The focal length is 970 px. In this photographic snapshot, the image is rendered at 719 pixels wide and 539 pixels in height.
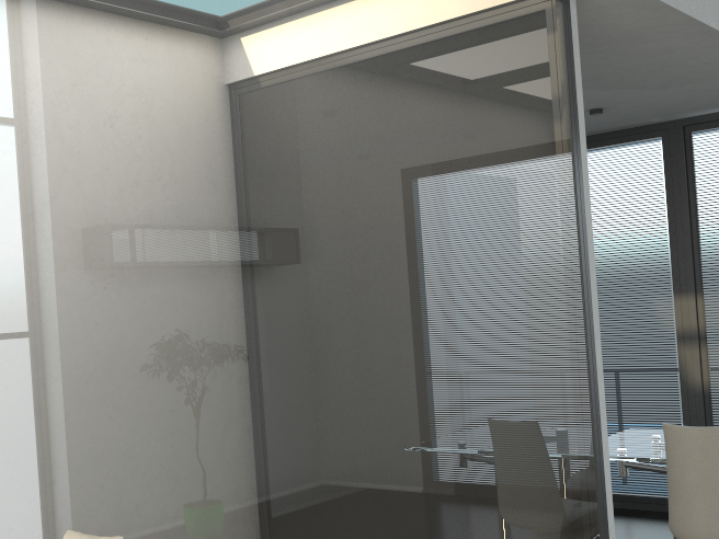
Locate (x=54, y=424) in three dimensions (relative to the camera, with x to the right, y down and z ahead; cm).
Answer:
(-56, 28, 176)

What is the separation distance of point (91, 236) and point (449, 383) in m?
1.28

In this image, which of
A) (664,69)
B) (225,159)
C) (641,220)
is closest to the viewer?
(225,159)

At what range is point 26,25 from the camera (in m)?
1.79

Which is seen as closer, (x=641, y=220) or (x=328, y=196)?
(x=328, y=196)

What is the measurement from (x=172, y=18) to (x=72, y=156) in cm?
42

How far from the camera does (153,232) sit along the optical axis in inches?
78.0

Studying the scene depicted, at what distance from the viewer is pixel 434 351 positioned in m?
2.75

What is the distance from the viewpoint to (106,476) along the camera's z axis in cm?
184

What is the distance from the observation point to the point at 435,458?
8.89ft

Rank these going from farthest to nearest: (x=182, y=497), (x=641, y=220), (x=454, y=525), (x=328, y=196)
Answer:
(x=641, y=220) → (x=454, y=525) → (x=328, y=196) → (x=182, y=497)

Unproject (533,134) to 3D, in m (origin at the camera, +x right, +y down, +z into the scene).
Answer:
(0.58, -0.45, 3.31)

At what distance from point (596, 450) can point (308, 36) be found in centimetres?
190

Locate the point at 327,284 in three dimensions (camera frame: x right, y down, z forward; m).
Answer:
(-0.08, 0.04, 2.40)

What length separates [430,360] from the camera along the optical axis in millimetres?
2725

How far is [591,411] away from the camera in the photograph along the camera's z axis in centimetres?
349

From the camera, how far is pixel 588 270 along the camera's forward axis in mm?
3548

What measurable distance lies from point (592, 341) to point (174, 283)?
77.4 inches

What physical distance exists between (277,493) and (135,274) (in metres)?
0.63

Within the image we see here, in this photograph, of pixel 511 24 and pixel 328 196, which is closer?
pixel 328 196

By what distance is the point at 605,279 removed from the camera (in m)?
7.05

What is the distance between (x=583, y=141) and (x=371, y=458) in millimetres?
1665

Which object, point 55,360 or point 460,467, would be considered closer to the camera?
point 55,360
